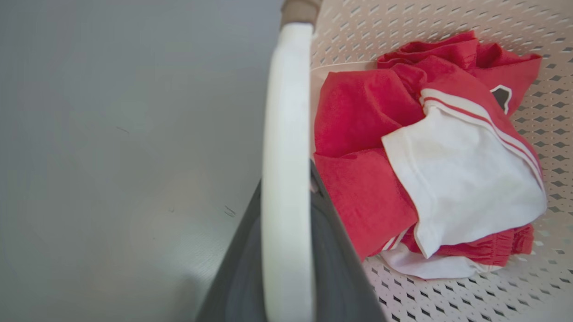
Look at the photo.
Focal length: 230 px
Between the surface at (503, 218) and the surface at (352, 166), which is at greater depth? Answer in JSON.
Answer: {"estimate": "surface at (503, 218)"}
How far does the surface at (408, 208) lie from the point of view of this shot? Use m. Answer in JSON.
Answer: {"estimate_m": 0.145}
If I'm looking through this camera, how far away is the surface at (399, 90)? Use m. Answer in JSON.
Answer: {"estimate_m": 0.147}
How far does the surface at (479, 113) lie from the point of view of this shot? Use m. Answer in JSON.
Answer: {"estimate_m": 0.140}
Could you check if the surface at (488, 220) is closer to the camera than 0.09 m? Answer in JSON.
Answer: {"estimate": false}
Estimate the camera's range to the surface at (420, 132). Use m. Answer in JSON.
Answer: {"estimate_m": 0.136}
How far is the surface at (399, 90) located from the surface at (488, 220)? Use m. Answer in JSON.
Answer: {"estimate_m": 0.113}
